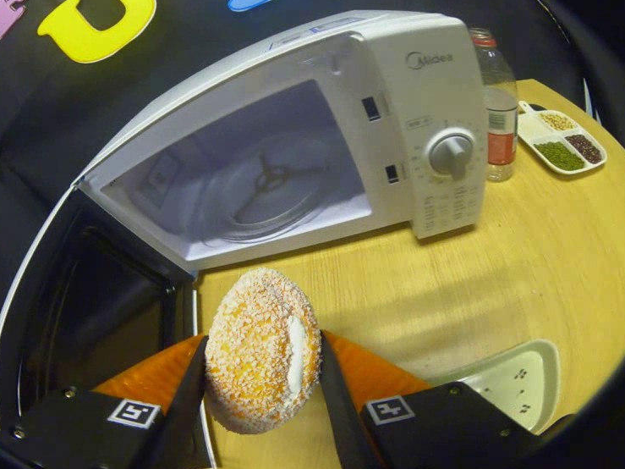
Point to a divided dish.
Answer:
(559, 144)

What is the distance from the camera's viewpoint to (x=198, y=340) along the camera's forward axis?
12.6 centimetres

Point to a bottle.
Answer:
[501,118]

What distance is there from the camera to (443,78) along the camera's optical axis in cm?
13.2

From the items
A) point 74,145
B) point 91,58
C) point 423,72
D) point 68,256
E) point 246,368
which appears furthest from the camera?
point 74,145

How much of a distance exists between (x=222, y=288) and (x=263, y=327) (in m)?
0.257

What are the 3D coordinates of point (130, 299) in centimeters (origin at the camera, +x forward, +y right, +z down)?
(23.1, -18.7, 8.1)

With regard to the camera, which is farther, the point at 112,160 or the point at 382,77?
the point at 112,160

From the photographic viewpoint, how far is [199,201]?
407mm

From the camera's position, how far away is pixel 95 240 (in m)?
0.213

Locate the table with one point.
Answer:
(521, 271)

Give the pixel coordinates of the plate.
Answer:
[518, 379]

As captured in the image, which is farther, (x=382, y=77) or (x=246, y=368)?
(x=382, y=77)

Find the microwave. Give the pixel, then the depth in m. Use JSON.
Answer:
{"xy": [309, 144], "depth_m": 0.409}

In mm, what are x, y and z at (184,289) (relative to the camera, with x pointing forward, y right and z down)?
(317, -163, 83)

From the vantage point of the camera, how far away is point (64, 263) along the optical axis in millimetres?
161

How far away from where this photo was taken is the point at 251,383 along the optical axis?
0.316ft

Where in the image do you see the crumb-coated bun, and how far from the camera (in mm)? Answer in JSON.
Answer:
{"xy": [259, 351], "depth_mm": 104}

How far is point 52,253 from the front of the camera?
0.490ft

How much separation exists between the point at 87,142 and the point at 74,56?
0.899ft

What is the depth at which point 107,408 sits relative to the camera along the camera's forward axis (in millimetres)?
49

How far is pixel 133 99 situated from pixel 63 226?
1.456 feet
